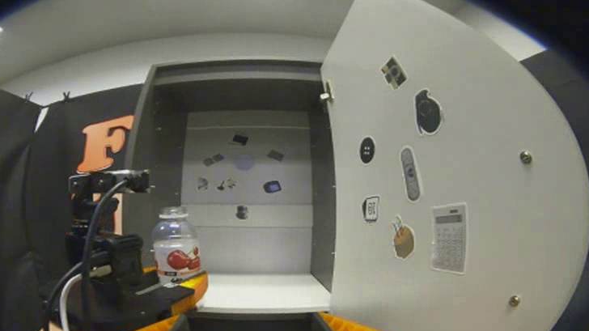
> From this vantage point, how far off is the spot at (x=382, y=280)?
253 millimeters
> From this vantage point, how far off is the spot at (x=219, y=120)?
776 millimeters
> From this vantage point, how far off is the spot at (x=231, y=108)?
763 millimeters
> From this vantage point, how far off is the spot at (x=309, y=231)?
720 millimeters
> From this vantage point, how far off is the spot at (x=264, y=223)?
709 millimeters
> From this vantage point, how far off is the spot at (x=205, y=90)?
601 millimeters
